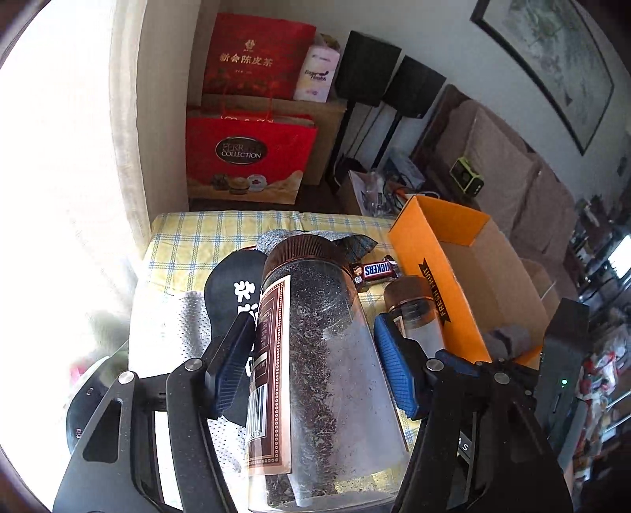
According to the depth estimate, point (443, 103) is 82.6 cm from the camera.
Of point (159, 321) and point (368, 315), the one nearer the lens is point (159, 321).
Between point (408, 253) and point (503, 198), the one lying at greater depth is point (503, 198).
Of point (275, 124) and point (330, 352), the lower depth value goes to point (330, 352).
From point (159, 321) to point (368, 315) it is 25.1 cm.
